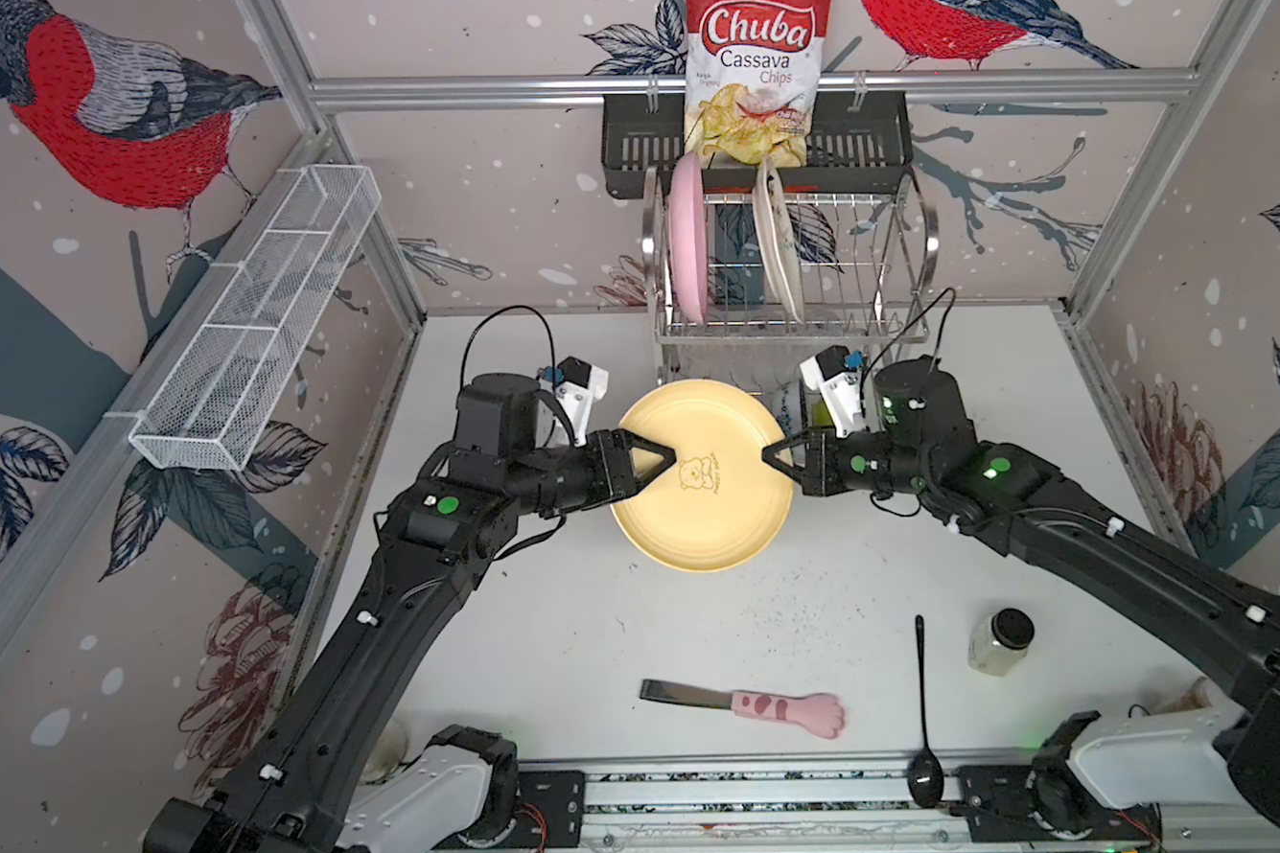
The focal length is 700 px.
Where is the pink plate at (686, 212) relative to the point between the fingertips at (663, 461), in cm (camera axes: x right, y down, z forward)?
2.5, -25.7, -2.0
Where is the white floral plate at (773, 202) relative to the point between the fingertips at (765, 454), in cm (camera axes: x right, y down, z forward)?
1.7, -30.0, 9.8
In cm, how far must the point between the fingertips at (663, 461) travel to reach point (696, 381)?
9.2
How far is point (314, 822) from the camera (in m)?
0.393
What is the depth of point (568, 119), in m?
1.008
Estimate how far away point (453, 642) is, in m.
0.869
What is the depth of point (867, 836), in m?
0.731
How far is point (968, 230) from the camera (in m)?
1.175
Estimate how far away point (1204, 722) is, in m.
0.521
